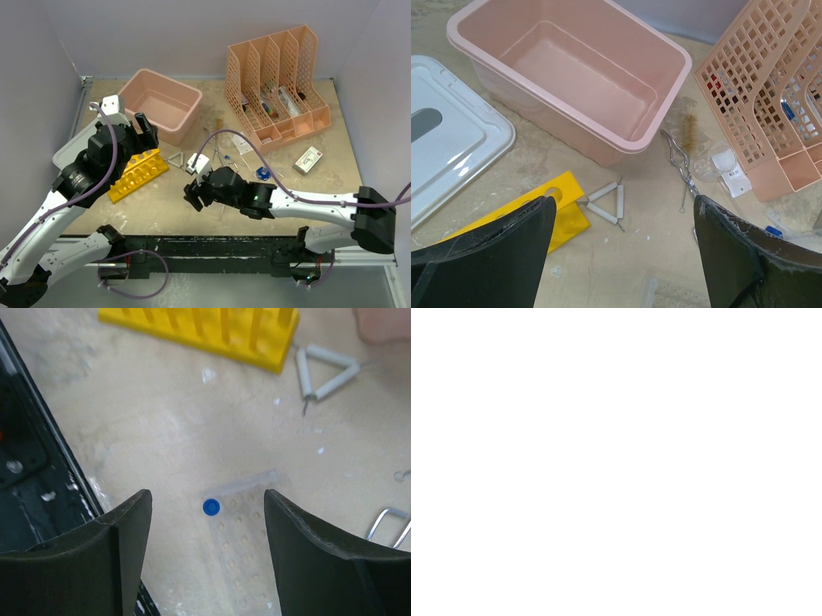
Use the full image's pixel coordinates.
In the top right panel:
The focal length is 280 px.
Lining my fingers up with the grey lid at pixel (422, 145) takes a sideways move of 29.7 centimetres to the left.
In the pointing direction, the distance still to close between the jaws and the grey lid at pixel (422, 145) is 19.2 centimetres.
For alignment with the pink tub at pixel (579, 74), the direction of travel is left.
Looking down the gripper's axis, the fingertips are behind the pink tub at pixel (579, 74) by 39.3 centimetres.
